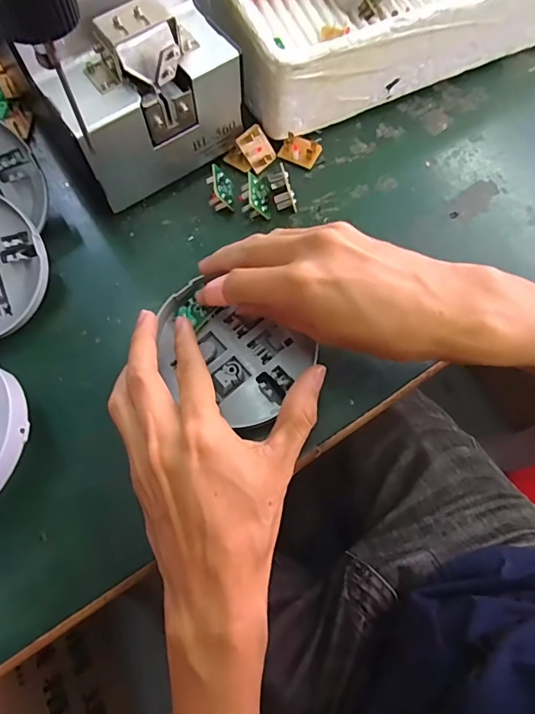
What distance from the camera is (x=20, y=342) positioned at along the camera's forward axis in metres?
0.295

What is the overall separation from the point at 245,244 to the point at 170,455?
126mm

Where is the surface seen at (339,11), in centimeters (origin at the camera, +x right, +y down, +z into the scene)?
(6.2, -29.6, 38.7)

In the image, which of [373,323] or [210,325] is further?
[210,325]

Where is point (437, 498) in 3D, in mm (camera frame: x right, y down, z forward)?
(178, 148, 471)

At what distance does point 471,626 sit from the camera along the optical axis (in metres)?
0.358

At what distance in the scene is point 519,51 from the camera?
0.392 meters

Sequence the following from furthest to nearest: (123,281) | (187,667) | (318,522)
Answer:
1. (318,522)
2. (123,281)
3. (187,667)

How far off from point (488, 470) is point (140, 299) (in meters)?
0.408

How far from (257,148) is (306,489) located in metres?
0.818

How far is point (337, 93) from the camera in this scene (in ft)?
1.116

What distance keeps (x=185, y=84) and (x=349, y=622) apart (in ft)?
1.494

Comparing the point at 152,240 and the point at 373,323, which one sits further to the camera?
the point at 152,240

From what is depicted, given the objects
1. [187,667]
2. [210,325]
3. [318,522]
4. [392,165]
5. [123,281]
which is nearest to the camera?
[187,667]

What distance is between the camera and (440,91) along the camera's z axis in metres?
0.387

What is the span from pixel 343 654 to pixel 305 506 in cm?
61.3

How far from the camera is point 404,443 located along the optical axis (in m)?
0.513

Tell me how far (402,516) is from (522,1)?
45.6 cm

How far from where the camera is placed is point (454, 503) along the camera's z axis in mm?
461

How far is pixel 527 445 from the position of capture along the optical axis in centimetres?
97.0

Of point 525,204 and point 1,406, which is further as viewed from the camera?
point 525,204

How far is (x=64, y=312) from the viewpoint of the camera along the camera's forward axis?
1.036 ft

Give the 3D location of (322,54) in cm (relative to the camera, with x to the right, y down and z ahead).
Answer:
(3.7, -20.1, 29.9)
